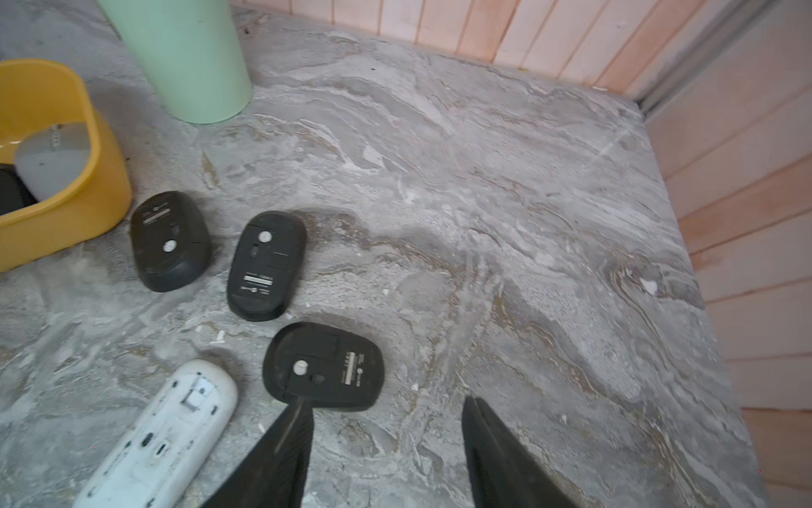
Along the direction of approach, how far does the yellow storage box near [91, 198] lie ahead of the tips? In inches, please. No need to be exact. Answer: approximately 7 inches
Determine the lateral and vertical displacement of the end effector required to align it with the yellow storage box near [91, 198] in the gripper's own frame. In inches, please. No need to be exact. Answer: 10 inches left; 1 inch up
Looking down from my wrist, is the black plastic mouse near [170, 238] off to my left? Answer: yes
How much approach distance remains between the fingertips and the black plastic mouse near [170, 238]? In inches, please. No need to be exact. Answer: approximately 6 inches
